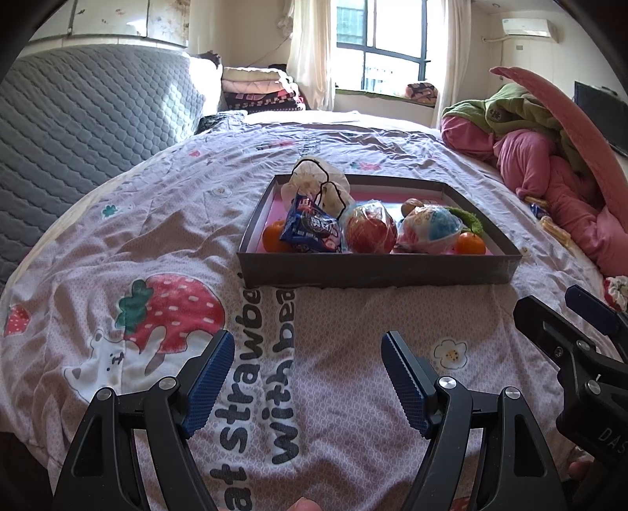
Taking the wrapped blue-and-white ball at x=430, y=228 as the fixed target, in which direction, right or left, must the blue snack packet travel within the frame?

right

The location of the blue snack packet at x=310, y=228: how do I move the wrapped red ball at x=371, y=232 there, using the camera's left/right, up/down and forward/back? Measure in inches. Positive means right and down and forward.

(-2.0, -0.1, 0.1)

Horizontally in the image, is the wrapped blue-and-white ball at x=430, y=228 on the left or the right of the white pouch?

right

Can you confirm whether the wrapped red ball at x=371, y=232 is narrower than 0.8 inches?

No.

